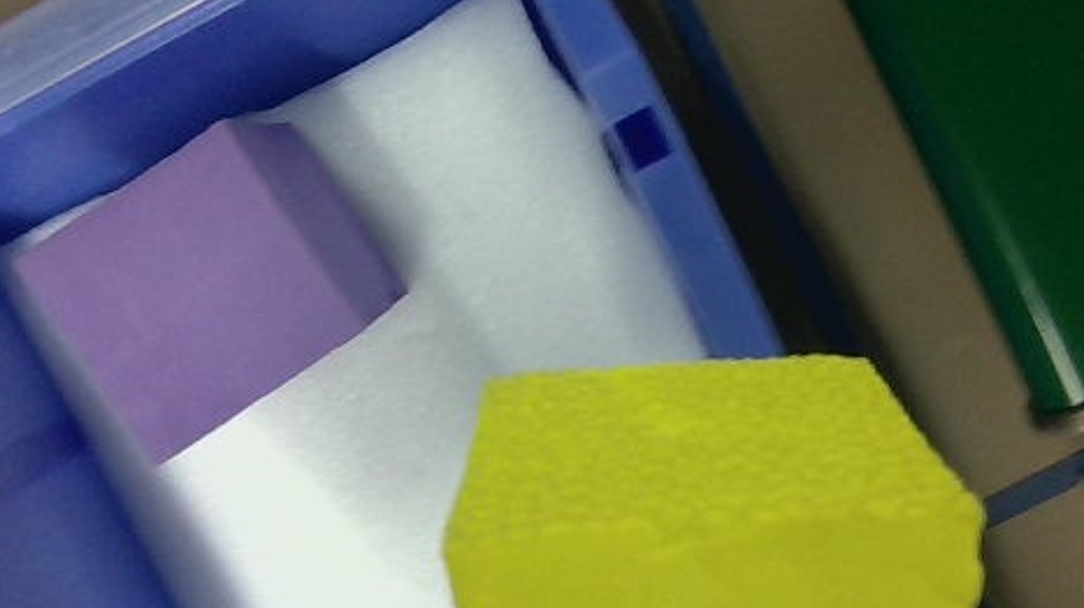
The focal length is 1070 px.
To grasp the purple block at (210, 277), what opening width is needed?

0.077 m.

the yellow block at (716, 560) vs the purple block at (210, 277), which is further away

The purple block.

